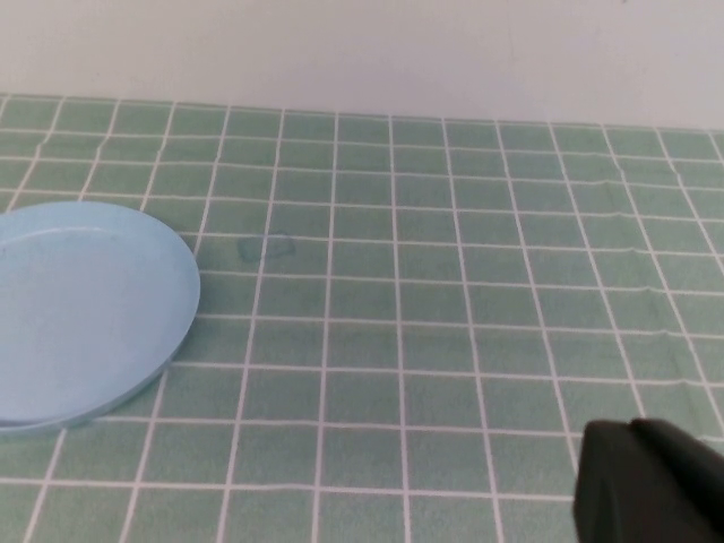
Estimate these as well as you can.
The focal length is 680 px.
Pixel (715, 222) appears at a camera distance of 544 millimetres.
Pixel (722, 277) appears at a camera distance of 500 millimetres.
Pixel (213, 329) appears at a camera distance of 443 millimetres.
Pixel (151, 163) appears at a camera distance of 559 millimetres.
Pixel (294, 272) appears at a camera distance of 483 millimetres.
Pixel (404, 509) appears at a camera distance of 365 millimetres.
